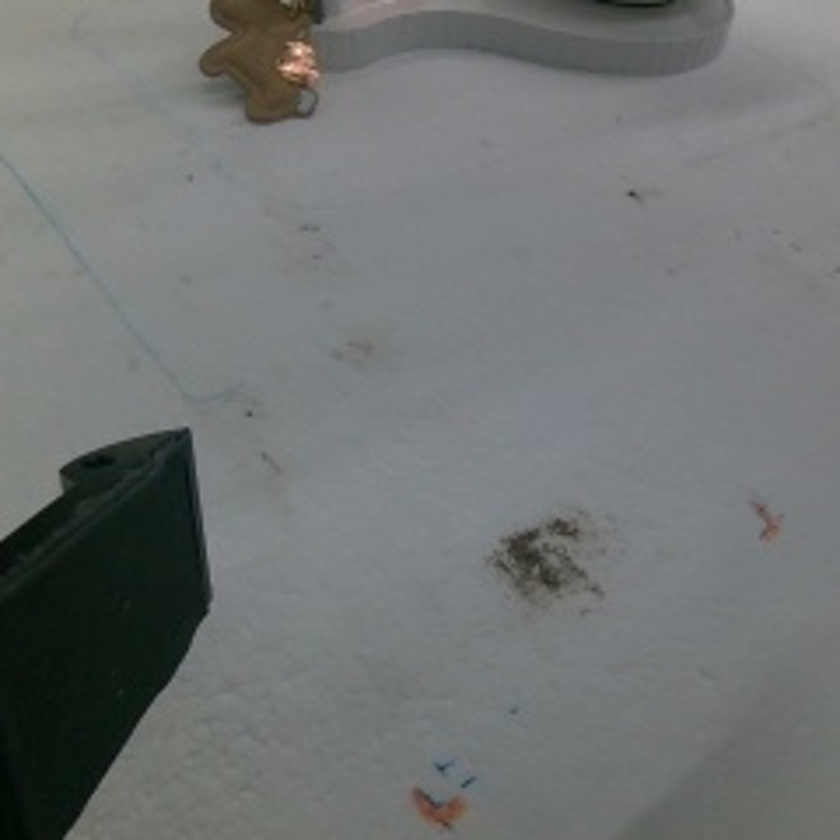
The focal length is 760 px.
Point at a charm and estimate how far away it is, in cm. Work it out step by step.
Pixel: (260, 54)
Edges: (201, 61), (313, 61)
Size in pixels = 313 - 201 = 112 px
Real size ≈ 3.9 cm
Depth = focal length * real size / size in pixels = 760 * 3.9 / 112 = 26.5 cm
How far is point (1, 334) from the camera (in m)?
0.18
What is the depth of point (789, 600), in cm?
16.3
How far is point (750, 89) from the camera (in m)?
0.35
